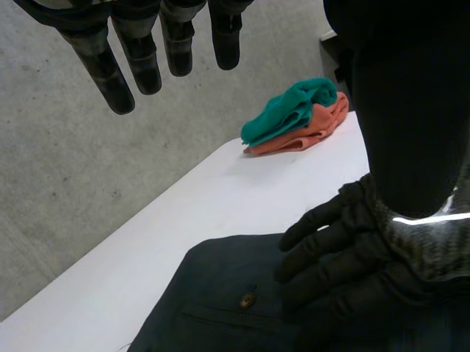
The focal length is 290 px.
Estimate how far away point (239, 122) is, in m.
1.080
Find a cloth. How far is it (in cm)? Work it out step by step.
Position in the image: (286, 113)
Endpoints: (243, 141), (333, 83)
Size in the image = √((333 − 243)² + (141 − 83)²) = 107 px
Real size ≈ 23.6 cm
Depth = focal length × real size ÷ size in the image = 290 × 23.6 ÷ 107 = 64.0 cm
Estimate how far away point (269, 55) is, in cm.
124.1
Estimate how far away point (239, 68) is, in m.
1.091
